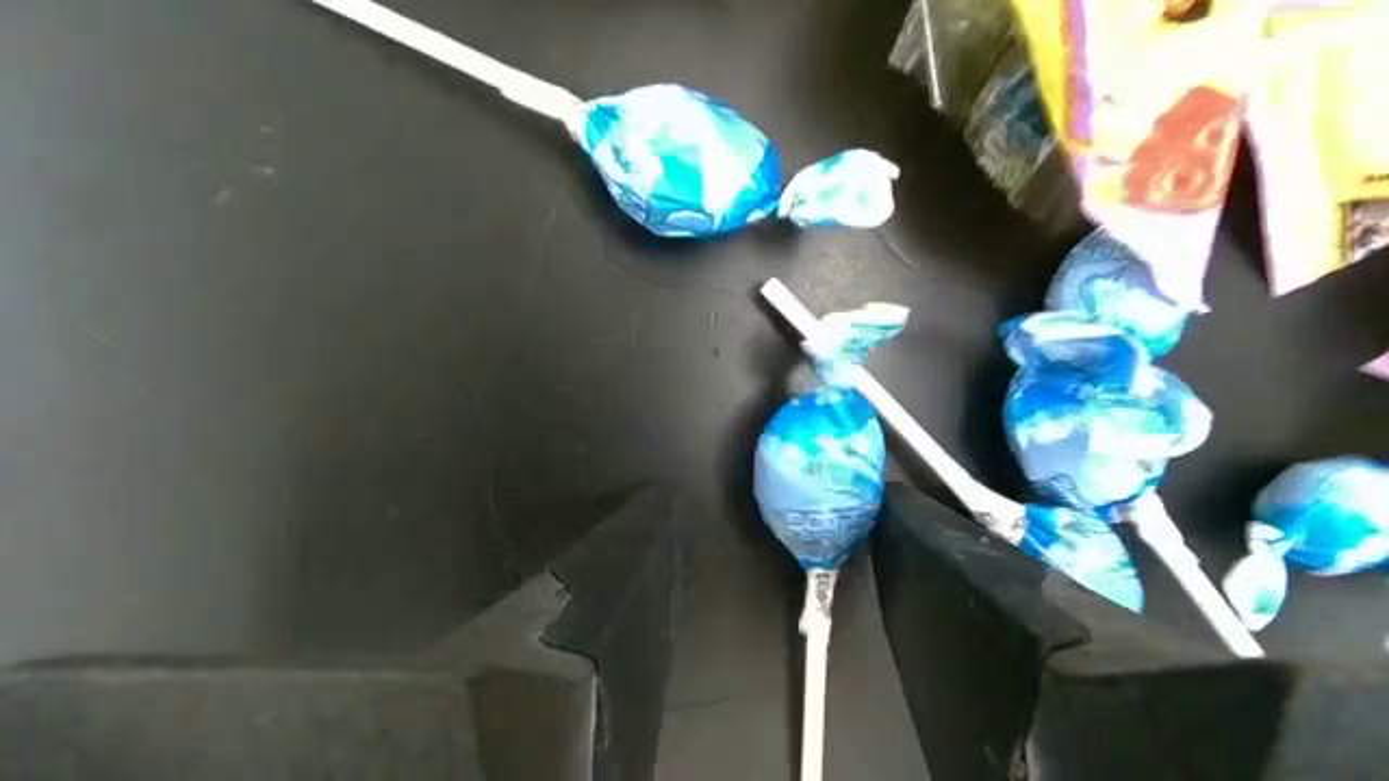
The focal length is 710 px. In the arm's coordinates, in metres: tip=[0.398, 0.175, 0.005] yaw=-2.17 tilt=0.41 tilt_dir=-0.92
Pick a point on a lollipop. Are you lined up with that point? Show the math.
Lollipop: pixel (819, 478)
Spot straight below the gripper: (772, 513)
Gap right in the image ≈ 0.004 m
Gap up in the image ≈ 0.007 m
Image right, in the arm's axes = (cos(yaw), sin(yaw)) = (cos(-2.17), sin(-2.17)) = (-0.564, -0.826)
Image up, in the arm's axes = (-sin(yaw), cos(yaw)) = (0.826, -0.564)
Move = gap right × image right + gap up × image up = 0.004 × (-0.564, -0.826) + 0.007 × (0.826, -0.564) = (0.004, -0.007) m
New position = tip + move = (0.398, 0.175) + (0.004, -0.007) = (0.402, 0.168) m
Distance to move = √(0.004² + (-0.007)²) = 0.008 m
Lined up (within 0.02 m)? 0.008 < 0.02, so yes
